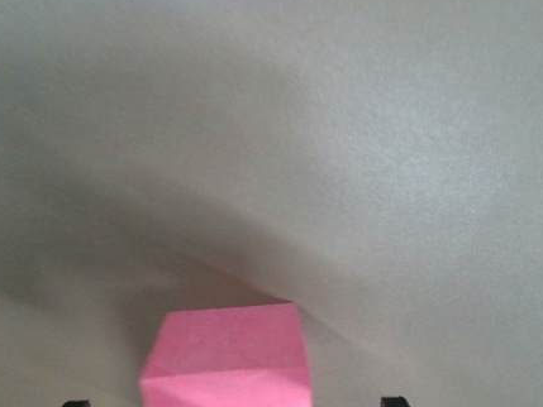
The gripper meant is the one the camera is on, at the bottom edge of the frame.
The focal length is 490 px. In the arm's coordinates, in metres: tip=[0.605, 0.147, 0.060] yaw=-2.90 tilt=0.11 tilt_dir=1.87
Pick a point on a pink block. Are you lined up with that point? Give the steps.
Pink block: at (225, 386)
Spot straight below the gripper: (239, 389)
Offset right in the image ~ -0.005 m
Offset up in the image ~ 0.001 m
Image right, in the arm's axes = (cos(yaw), sin(yaw)) = (cos(-2.90), sin(-2.90)) = (-0.971, -0.239)
Image up, in the arm's axes = (-sin(yaw), cos(yaw)) = (0.239, -0.971)
Move = offset right * image right + offset up * image up = -0.005 * (-0.971, -0.239) + 0.001 * (0.239, -0.971) = (0.005, 0.000) m
Target = tip + move = (0.605, 0.147) + (0.005, 0.000) = (0.610, 0.147) m
Length of the move = sqrt(0.005**2 + 0.000**2) = 0.005 m
Lined up (within 0.02 m)? 0.005 < 0.02, so yes
